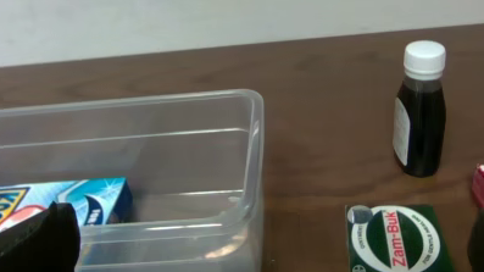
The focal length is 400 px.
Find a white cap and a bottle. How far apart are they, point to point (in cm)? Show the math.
White cap: pixel (424, 51), depth ≈ 28.9 cm
Bottle: pixel (418, 117), depth ≈ 31.0 cm
Difference across the image ≈ 5.0 cm
Depth difference = 31.0 - 28.9 = 2.1 cm
Straight-line distance = √(difference across the image² + depth difference²) = √(5.0² + 2.1²) = 5.4 cm
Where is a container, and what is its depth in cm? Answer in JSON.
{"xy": [170, 264], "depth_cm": 20.4}
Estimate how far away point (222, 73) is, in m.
0.545
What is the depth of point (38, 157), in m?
0.326
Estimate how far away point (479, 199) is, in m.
0.300
